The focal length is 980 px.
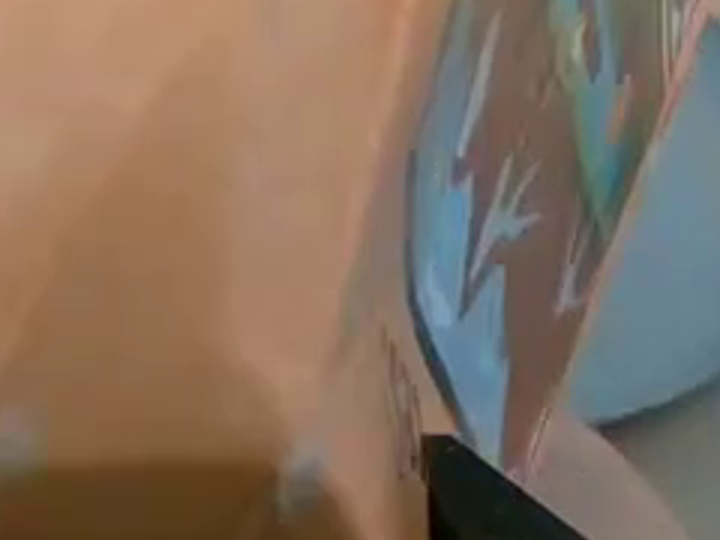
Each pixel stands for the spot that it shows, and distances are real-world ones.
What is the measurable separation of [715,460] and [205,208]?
28.7 centimetres

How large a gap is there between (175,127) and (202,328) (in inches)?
0.63

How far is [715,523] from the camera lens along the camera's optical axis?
0.31 metres

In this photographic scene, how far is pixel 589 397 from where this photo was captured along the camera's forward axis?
0.32 meters

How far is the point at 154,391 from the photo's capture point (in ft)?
0.22

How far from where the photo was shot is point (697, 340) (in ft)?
1.13

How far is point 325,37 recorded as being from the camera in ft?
0.27

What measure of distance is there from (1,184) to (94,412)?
0.061ft

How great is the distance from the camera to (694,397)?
0.34 metres

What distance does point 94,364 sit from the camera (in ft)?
0.22

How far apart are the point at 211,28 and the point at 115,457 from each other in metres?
0.03

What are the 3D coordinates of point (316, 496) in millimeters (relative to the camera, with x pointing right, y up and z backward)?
(-3, -16, -67)

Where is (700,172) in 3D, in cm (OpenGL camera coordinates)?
(13.6, 3.9, -39.5)

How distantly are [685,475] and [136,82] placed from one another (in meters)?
0.28

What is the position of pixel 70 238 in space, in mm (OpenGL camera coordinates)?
(-21, 2, -69)

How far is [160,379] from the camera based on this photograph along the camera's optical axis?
66 millimetres

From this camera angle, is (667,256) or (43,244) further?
(667,256)

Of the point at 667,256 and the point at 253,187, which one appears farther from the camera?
the point at 667,256

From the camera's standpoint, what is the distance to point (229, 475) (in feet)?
0.21
